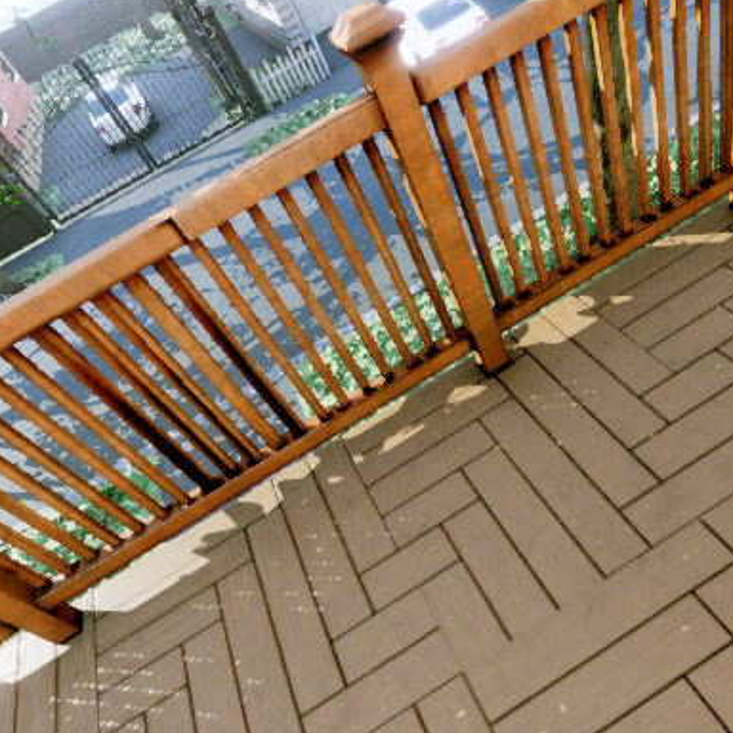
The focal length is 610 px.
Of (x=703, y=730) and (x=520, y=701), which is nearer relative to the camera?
(x=703, y=730)

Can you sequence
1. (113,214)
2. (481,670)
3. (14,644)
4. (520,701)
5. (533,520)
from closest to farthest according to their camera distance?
(520,701)
(481,670)
(533,520)
(14,644)
(113,214)

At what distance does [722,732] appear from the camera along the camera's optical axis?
1.08 m

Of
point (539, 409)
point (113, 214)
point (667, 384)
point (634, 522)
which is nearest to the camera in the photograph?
point (634, 522)

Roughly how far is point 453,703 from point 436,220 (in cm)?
126

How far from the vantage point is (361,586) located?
172 cm

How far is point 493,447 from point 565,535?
0.40 m

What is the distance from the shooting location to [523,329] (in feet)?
7.21

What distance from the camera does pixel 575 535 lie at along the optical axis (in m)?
1.53

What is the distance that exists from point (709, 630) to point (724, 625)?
0.04 m

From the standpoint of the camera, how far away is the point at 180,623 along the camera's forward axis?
75.6 inches

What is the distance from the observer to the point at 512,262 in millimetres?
1932

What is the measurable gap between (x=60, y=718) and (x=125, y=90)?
2233 cm

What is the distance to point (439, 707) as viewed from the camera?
1373 millimetres

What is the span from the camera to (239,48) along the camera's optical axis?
25.0 meters

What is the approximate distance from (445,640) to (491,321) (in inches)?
39.6

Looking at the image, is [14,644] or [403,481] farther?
[14,644]

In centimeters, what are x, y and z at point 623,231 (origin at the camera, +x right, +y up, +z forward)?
(87, 44, 202)

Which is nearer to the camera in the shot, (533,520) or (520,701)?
(520,701)

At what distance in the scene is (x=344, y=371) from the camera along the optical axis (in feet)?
30.0

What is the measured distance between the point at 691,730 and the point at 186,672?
1381mm

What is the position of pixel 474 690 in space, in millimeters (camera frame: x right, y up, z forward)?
(262, -785, 1366)

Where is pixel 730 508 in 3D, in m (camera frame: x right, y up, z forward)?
(0.92, -0.36, 1.40)
